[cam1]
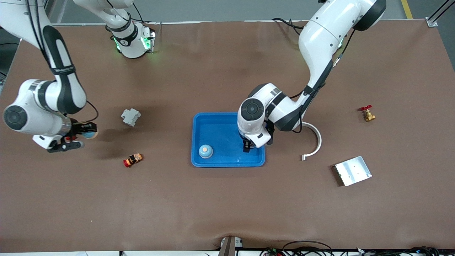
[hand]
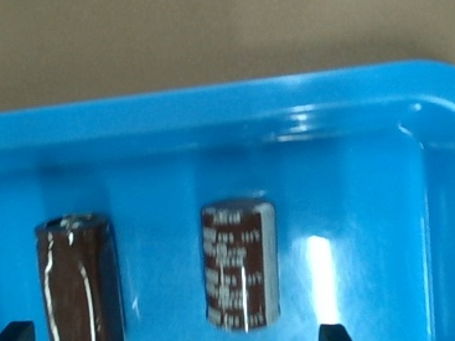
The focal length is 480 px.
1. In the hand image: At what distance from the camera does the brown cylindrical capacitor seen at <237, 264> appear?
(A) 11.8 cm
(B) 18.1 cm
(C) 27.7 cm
(B)
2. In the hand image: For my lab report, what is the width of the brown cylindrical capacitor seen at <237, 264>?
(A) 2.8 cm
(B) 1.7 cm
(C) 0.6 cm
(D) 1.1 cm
(A)
